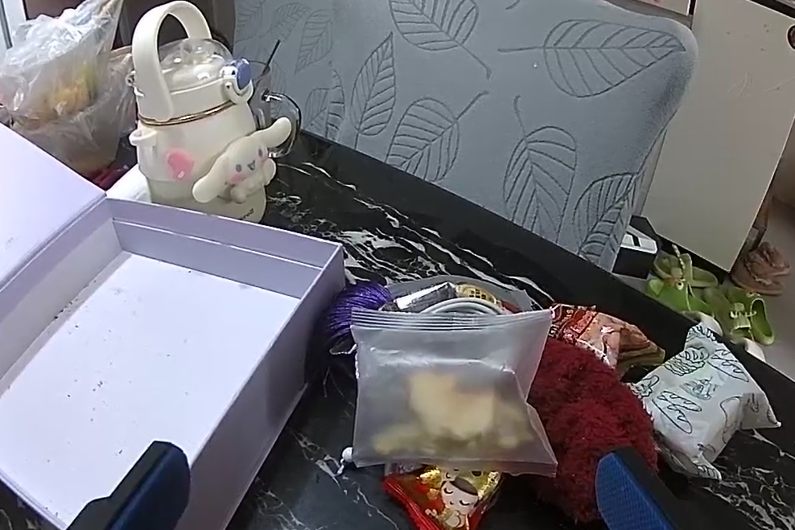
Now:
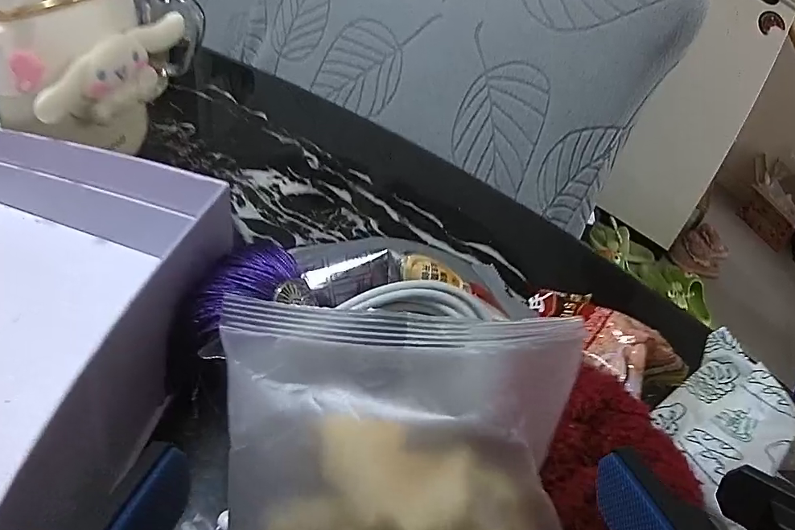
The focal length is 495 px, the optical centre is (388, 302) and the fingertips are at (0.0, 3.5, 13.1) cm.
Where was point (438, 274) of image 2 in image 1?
[480, 295]
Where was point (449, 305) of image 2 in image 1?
[480, 310]
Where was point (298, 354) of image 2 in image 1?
[395, 337]
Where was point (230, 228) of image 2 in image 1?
[342, 274]
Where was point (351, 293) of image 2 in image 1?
[424, 308]
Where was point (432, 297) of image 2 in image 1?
[472, 307]
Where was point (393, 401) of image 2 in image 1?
[449, 360]
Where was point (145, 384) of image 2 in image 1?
[294, 373]
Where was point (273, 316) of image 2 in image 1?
[381, 319]
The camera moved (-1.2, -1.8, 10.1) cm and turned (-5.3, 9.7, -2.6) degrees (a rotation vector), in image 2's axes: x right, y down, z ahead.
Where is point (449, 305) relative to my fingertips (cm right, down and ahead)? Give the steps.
Same point in image 1: (480, 310)
Lens distortion: too large to triangulate
Depth ≈ 16.6 cm
Right of the camera = (x - centre x) * depth / focal length = (449 - 388) * 16.6 / 495 = 2.0 cm
Down from the camera = (y - centre y) * depth / focal length = (305 - 302) * 16.6 / 495 = 0.1 cm
Offset = (right, down, depth) - fingertips = (2.0, 0.1, 16.6) - (0.0, 3.5, 13.1) = (2.0, -3.4, 3.5) cm
Between the fingers? no
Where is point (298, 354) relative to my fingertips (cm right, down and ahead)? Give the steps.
Same point in image 1: (395, 337)
Lens distortion: small
Without the rotation = (395, 337) rotated by (5.3, -9.7, 2.6) degrees = (310, 290)
Parallax in y = 290 - 354 = -64 px
Pixels from centre = 290 - 302 = -12 px
Depth = (focal length * move down - pixels from centre * move ahead) / parallax = (495 * (-1.8) - (-12) * 10.1) / (-64) = (-891 - (-121.2)) / (-64) = -769.8 / (-64) = 12.0 cm
Right of the camera = (x - centre x) * depth / focal length = (298 - 388) * 12.0 / 495 = -2.2 cm
Down from the camera = (y - centre y) * depth / focal length = (354 - 302) * 12.0 / 495 = 1.3 cm
Offset = (right, down, depth) - fingertips = (-2.2, 1.3, 12.0) - (0.0, 3.5, 13.1) = (-2.2, -2.2, -1.1) cm
Between the fingers? no
